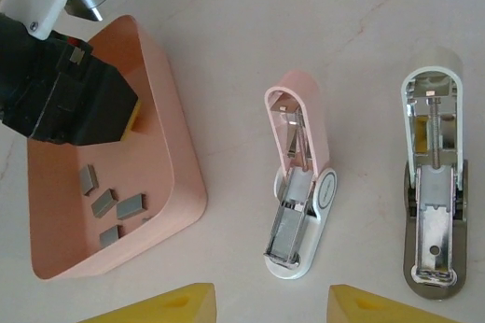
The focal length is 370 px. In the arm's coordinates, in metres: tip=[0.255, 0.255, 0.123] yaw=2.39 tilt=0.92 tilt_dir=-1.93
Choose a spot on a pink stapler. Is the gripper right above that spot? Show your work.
Pink stapler: pixel (304, 189)
Where the gripper would land: (366, 305)
Error right in the picture ~ -0.024 m
Error up in the picture ~ 0.060 m
Picture right, in the arm's axes = (cos(yaw), sin(yaw)) = (cos(2.39), sin(2.39)) = (-0.731, 0.683)
Picture up, in the arm's axes = (-sin(yaw), cos(yaw)) = (-0.683, -0.731)
Move = error right * picture right + error up * picture up = -0.024 * (-0.731, 0.683) + 0.060 * (-0.683, -0.731) = (-0.023, -0.060) m
Target = tip + move = (0.255, 0.255) + (-0.023, -0.060) = (0.232, 0.195) m
Distance to move = sqrt((-0.023)**2 + (-0.060)**2) = 0.064 m
Lined up (within 0.02 m)? 0.064 >= 0.02, so no
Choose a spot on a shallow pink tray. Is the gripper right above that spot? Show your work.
Shallow pink tray: pixel (153, 163)
Where the gripper would land: (366, 305)
Error right in the picture ~ -0.154 m
Error up in the picture ~ 0.101 m
Picture right, in the arm's axes = (cos(yaw), sin(yaw)) = (cos(2.39), sin(2.39)) = (-0.731, 0.683)
Picture up, in the arm's axes = (-sin(yaw), cos(yaw)) = (-0.683, -0.731)
Move = error right * picture right + error up * picture up = -0.154 * (-0.731, 0.683) + 0.101 * (-0.683, -0.731) = (0.044, -0.179) m
Target = tip + move = (0.255, 0.255) + (0.044, -0.179) = (0.299, 0.076) m
Distance to move = sqrt(0.044**2 + (-0.179)**2) = 0.184 m
Lined up (within 0.02 m)? 0.184 >= 0.02, so no
